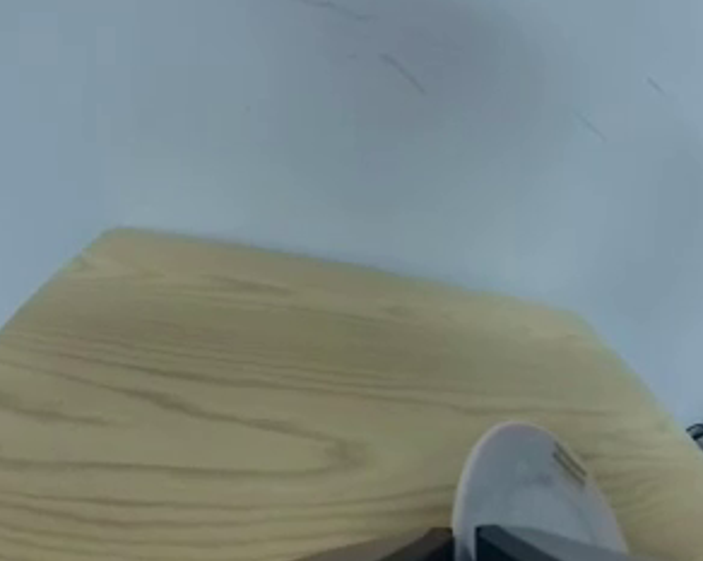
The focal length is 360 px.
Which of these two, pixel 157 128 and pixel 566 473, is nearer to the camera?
pixel 566 473

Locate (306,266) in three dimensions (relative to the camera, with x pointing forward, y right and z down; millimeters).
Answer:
(376, -45, -15)

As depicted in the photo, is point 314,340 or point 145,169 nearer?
point 314,340

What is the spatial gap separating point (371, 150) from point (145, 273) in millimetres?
229

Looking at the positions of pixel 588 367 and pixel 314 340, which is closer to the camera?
pixel 314 340

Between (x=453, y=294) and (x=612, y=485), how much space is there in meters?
0.254

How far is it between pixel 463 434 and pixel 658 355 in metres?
0.585

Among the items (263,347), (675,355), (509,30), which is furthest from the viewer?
(675,355)

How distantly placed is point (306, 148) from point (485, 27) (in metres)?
0.201

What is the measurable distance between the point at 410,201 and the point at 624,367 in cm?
32.1

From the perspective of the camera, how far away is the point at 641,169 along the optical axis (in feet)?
1.199

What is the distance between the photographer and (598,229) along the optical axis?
403 millimetres

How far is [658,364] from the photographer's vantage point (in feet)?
1.735

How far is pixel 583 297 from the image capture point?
1.468 feet

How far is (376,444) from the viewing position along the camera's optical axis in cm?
19.9

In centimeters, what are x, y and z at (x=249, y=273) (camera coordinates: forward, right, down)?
(34.1, -9.3, -0.8)

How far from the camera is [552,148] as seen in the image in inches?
14.04

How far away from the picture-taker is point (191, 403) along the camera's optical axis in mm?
203

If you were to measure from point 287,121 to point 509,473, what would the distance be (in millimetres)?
333

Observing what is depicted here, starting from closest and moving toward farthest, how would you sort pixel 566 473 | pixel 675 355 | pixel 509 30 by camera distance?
pixel 566 473
pixel 509 30
pixel 675 355

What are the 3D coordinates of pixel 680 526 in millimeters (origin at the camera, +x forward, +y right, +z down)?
(152, 228, 173)

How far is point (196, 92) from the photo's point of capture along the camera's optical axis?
0.318m

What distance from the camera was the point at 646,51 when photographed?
0.299 m
